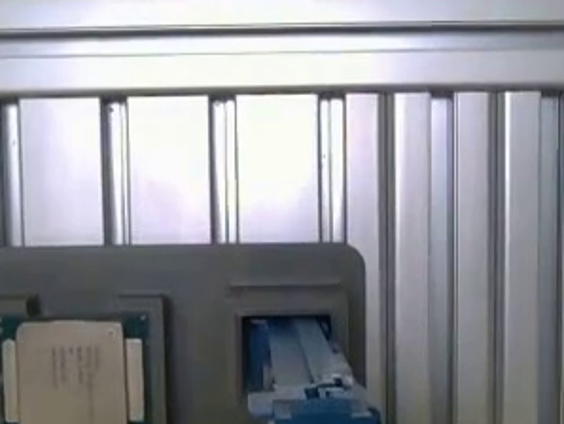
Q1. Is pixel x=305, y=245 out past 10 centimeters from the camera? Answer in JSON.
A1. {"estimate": true}

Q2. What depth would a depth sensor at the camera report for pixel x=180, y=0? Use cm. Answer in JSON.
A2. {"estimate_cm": 26.9}

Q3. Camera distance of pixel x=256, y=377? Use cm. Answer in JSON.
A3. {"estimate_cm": 23.4}

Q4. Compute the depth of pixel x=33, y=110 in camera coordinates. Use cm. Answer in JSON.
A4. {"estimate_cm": 27.1}

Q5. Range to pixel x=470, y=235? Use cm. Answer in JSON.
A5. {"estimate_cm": 27.1}

